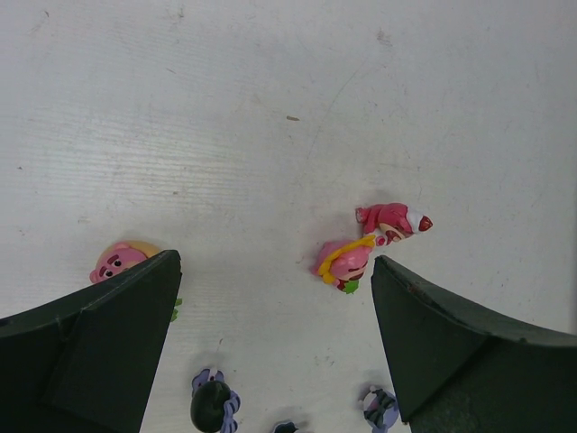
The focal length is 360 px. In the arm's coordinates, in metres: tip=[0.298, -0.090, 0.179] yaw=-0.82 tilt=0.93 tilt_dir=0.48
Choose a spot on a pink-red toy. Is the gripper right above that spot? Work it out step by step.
Pink-red toy: at (398, 220)
Going straight down, the gripper lands at: (216, 239)
Error right in the image ≈ 0.147 m
Error up in the image ≈ 0.019 m
Image right, in the arm's axes = (cos(yaw), sin(yaw)) = (cos(-0.82), sin(-0.82)) = (0.682, -0.731)
Image up, in the arm's axes = (-sin(yaw), cos(yaw)) = (0.731, 0.682)
Move = error right · image right + error up · image up = 0.147 · (0.682, -0.731) + 0.019 · (0.731, 0.682) = (0.114, -0.094) m
Goal = tip + move = (0.298, -0.090) + (0.114, -0.094) = (0.412, -0.184) m
Length of the move = √(0.114² + (-0.094)²) = 0.148 m
Lined up (within 0.02 m)? 0.148 ≥ 0.02, so no
